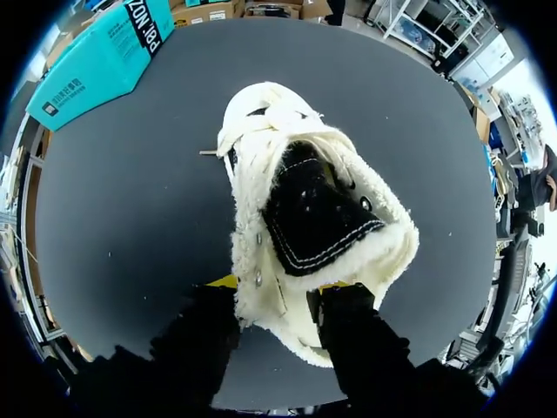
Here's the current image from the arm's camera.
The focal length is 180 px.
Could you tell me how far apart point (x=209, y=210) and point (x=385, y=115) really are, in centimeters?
25.5 cm.
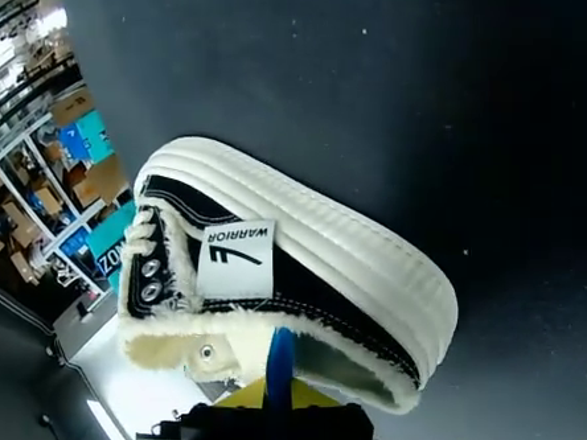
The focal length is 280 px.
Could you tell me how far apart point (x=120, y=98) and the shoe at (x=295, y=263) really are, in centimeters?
28.3 cm.
